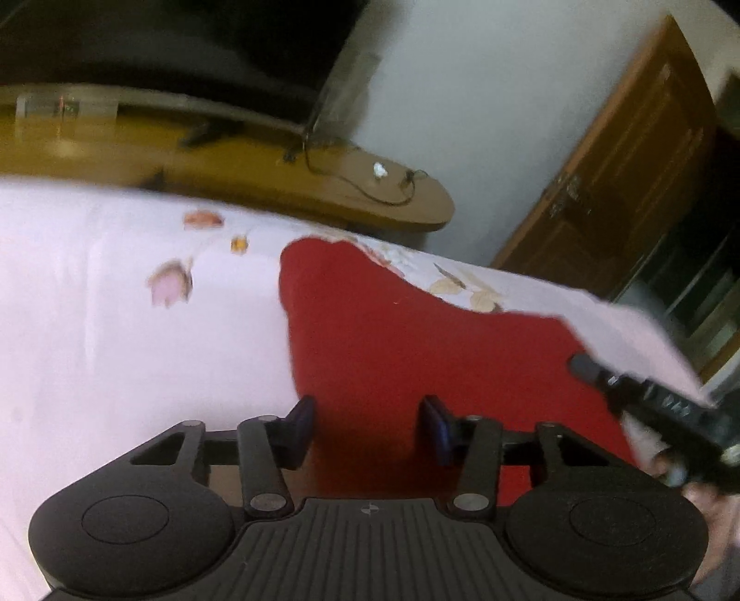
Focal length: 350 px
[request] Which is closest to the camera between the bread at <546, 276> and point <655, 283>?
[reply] Not in view
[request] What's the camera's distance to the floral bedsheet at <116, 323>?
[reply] ~159 mm
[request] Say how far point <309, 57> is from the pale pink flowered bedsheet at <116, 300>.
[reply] ~574 mm
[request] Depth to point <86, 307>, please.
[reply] ~154 mm
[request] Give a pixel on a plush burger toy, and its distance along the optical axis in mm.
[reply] No plush burger toy in this image
